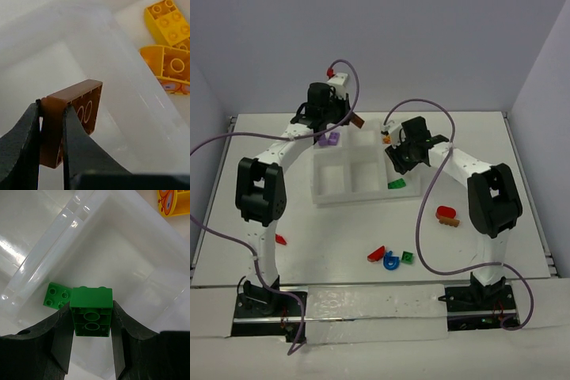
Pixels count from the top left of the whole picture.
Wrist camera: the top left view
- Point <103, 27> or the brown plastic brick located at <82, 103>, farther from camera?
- point <103, 27>
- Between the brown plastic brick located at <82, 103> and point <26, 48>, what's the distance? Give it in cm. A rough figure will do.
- 15 cm
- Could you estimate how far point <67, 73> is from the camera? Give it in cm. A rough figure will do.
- 32 cm
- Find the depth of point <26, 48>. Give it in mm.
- 298 mm
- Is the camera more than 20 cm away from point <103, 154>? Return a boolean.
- false
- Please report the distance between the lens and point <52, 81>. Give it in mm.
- 317 mm
